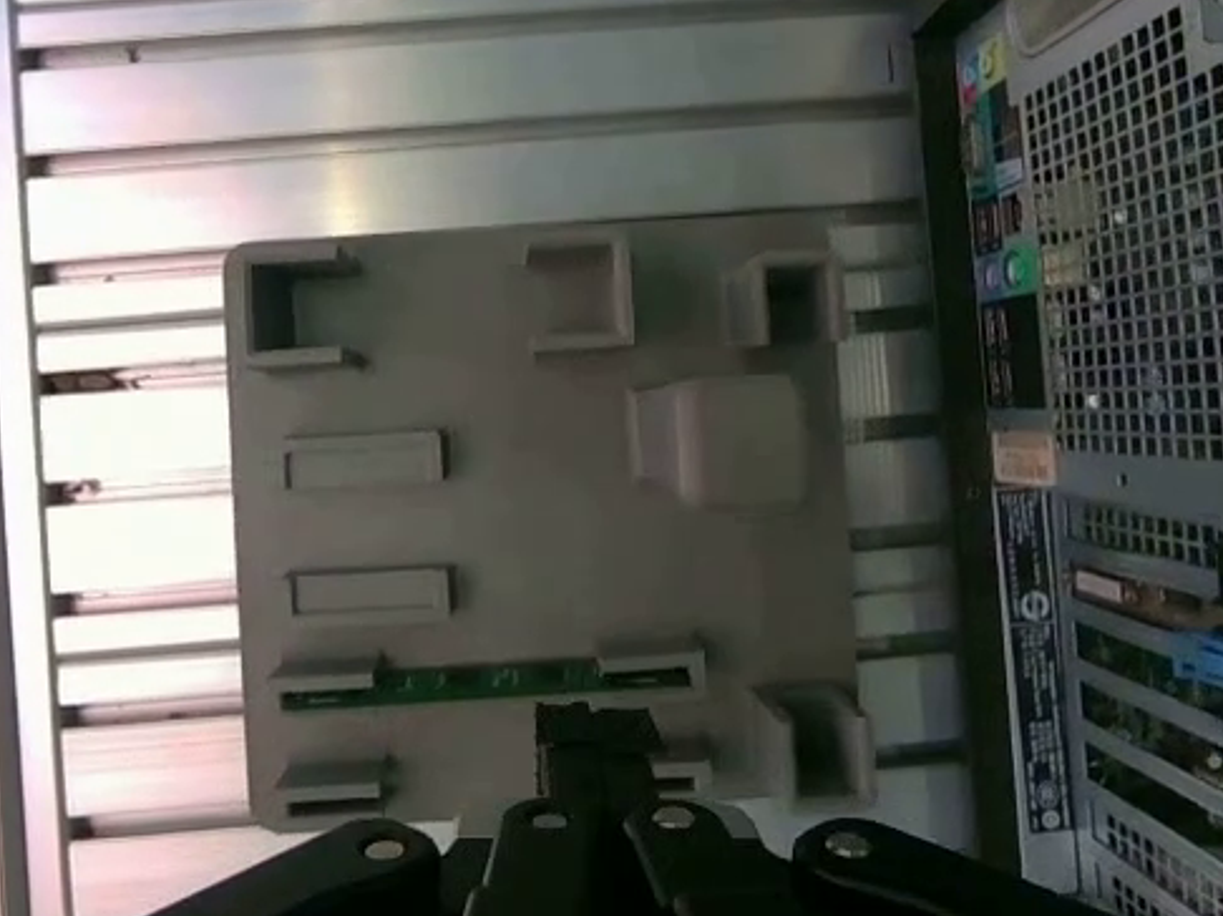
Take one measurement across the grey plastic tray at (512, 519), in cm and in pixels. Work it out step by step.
True size: about 21.6 cm
Edges: (236, 542), (846, 505)
Size in pixels = sqrt((846 - 236)^2 + (542 - 505)^2) = 611 px
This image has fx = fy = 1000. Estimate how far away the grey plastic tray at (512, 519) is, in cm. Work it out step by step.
Distance from the camera = focal length * true size / size in pixels = 1000 * 21.6 / 611 = 35.4 cm
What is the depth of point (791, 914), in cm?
9.1
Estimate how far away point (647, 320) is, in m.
0.36
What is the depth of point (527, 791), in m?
0.35
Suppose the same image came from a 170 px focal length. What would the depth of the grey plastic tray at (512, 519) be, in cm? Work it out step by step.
Distance from the camera = focal length * true size / size in pixels = 170 * 21.6 / 611 = 6.0 cm
